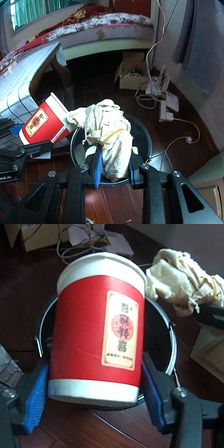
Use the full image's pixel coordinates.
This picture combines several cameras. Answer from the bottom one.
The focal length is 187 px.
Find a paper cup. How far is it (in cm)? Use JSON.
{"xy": [100, 334], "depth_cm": 8.8}
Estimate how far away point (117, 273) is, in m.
0.104
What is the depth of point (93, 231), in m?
0.773
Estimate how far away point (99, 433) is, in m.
0.405
